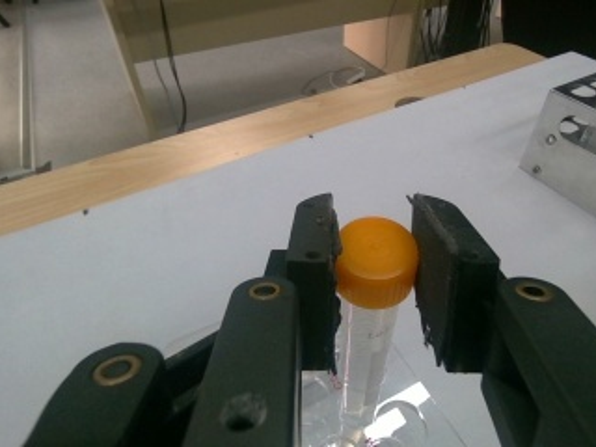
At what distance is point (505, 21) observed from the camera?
1287mm

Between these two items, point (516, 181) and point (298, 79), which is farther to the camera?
point (298, 79)

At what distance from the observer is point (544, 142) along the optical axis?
0.30m

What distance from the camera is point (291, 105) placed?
0.47 m

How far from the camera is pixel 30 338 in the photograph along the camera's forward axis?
0.24 metres

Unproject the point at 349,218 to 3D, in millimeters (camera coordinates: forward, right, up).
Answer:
(302, 39, 4)

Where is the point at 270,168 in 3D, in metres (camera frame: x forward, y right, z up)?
(0.350, -0.022, 0.047)

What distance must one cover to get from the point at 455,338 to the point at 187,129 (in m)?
1.71

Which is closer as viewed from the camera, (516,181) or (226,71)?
(516,181)

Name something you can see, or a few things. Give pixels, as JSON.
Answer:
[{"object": "clear tube", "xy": [371, 280]}, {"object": "clear plastic rack", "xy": [384, 414]}]

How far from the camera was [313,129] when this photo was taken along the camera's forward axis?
430 millimetres

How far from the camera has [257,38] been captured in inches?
58.30

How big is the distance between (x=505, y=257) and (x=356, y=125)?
194 millimetres

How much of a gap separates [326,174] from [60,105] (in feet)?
6.41

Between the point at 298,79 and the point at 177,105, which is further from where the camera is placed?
the point at 298,79

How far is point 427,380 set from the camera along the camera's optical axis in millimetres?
211

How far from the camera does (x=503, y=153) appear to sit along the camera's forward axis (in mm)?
351

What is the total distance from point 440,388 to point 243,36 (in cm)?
147.2
